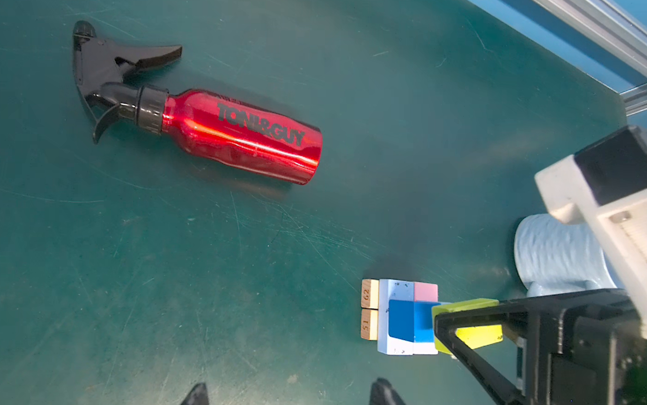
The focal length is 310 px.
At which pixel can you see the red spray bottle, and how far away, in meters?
(240, 135), 0.219 meters

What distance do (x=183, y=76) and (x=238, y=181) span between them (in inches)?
3.64

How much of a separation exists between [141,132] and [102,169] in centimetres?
3.8

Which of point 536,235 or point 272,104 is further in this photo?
point 536,235

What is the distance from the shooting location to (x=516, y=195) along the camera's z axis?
440 millimetres

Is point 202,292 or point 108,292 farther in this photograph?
point 202,292

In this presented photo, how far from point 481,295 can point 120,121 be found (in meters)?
0.40

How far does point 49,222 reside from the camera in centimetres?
18.8

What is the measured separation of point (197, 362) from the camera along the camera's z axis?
0.22 m

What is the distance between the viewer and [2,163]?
0.18m

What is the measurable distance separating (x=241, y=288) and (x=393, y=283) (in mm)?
135

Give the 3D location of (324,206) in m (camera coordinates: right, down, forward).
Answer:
(-0.001, 0.005, 0.294)

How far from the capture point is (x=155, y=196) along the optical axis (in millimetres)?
223

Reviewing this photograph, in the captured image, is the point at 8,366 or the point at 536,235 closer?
the point at 8,366

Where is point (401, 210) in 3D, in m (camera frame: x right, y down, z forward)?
(0.080, 0.009, 0.339)

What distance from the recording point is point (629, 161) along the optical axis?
0.527 feet

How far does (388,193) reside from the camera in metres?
0.34

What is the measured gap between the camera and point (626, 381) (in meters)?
0.15
